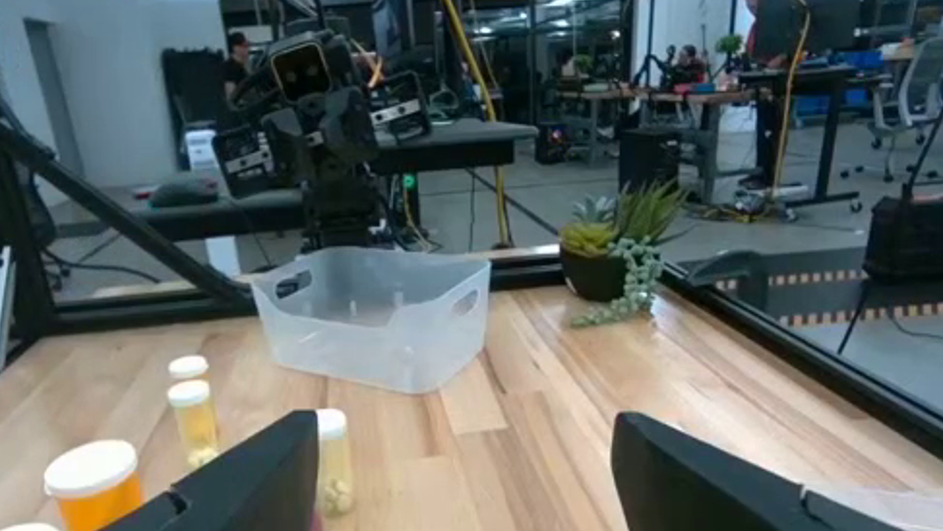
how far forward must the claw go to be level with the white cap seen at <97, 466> 19.7 cm
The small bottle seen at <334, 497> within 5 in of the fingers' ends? no
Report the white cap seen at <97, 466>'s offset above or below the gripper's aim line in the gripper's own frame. down 13.4 cm
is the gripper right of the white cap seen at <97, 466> yes
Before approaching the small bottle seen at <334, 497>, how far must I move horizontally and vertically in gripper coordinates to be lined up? left 6.0 cm / down 17.7 cm
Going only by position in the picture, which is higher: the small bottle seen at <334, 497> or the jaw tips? the jaw tips
